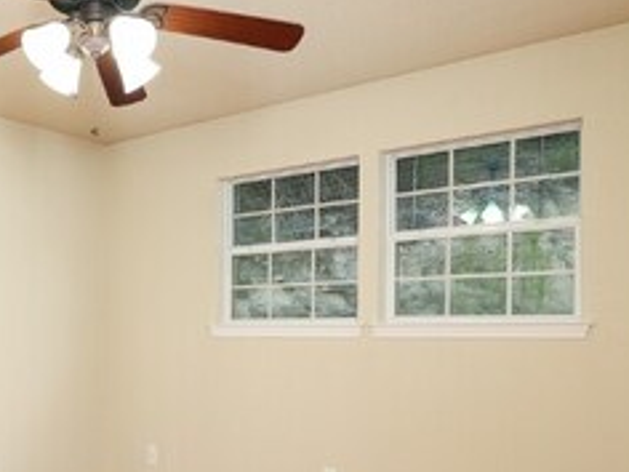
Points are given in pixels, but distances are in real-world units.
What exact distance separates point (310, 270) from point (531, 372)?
133cm

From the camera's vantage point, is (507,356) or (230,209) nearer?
(507,356)

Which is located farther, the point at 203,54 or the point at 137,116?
the point at 137,116

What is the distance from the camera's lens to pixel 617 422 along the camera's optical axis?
363 cm

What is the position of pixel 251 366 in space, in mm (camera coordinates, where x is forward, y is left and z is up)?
(4493, 384, -790)

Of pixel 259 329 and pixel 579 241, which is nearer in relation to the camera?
pixel 579 241

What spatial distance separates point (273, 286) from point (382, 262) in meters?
0.74

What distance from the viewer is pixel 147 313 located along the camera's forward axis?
4881 mm

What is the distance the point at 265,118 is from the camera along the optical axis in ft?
15.2

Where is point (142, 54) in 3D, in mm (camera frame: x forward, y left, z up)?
(2186, 505, 523)

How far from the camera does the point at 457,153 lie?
421 cm

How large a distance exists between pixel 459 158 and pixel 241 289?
1472 millimetres

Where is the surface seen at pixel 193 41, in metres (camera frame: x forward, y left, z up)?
(3.50, 0.57, 0.88)

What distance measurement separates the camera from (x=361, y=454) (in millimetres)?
4114

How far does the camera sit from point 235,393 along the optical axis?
452 centimetres

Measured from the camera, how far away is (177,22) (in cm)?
228

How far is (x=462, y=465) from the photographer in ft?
12.7

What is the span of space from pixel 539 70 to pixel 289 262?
1.59m

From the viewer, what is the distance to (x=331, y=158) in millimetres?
4416

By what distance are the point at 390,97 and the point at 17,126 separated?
2194 millimetres

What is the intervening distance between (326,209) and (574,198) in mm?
1261
